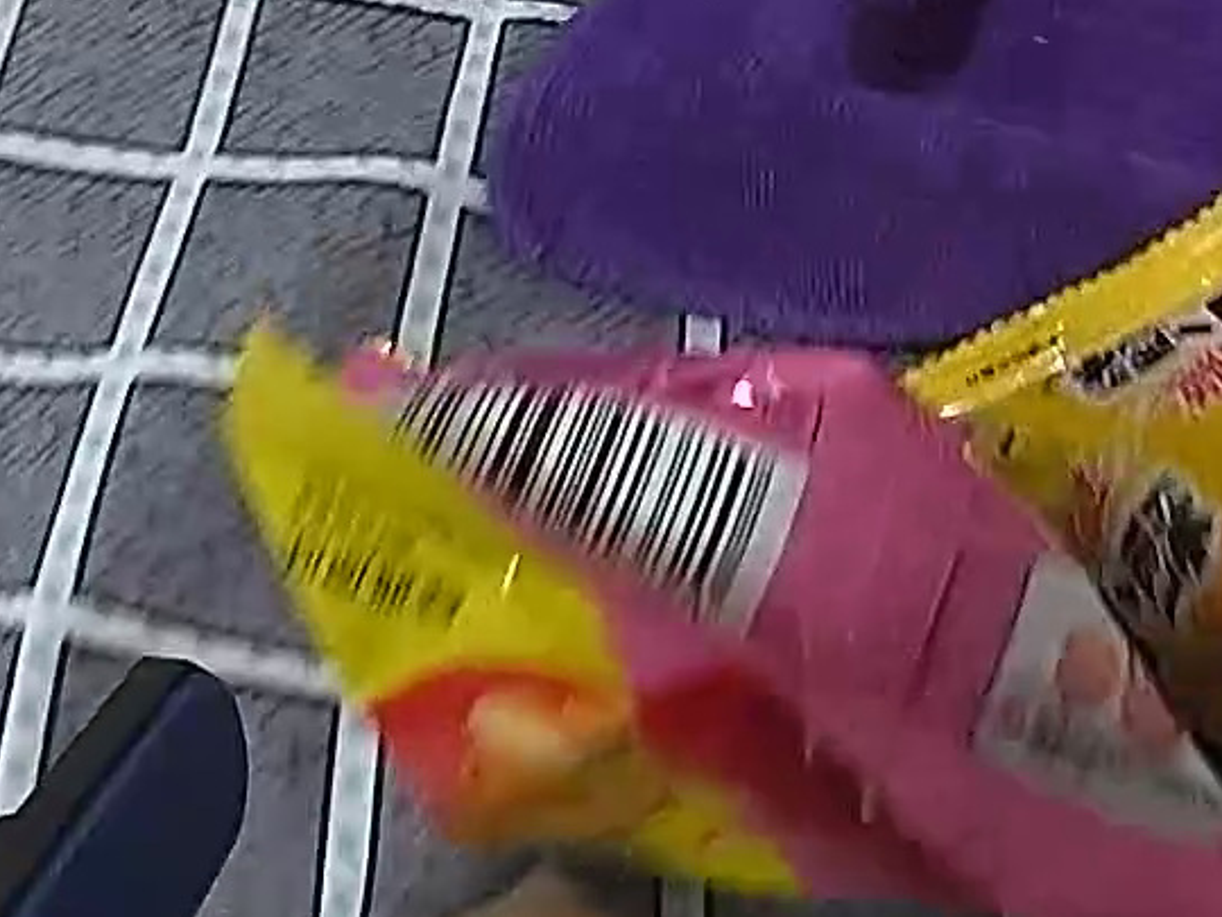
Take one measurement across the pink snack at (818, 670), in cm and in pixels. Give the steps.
True size: about 3.7 cm
Endpoints: (715, 769), (1007, 491)
Size in the image = sqrt((1007 - 715)^2 + (769 - 491)^2) = 403 px
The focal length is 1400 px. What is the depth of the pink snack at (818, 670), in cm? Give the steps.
Distance = focal length * true size / size in the image = 1400 * 3.7 / 403 = 12.9 cm
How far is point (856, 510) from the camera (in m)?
0.12
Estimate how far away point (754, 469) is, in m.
0.12
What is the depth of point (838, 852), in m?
0.13
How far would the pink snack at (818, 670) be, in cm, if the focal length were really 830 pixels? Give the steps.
Distance = focal length * true size / size in the image = 830 * 3.7 / 403 = 7.6 cm
